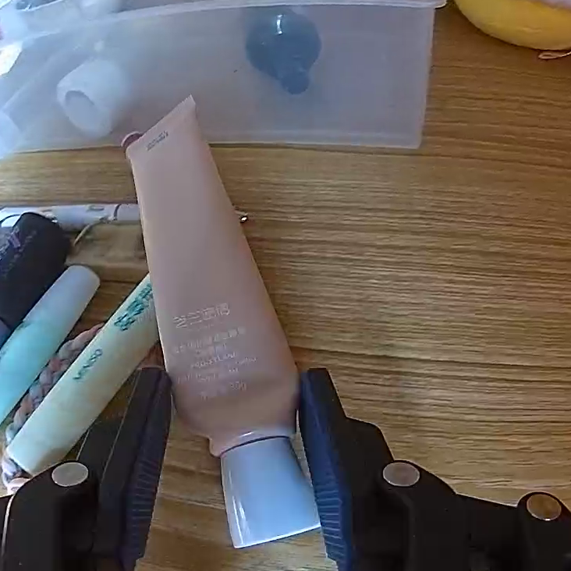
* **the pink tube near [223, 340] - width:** 3.1 cm
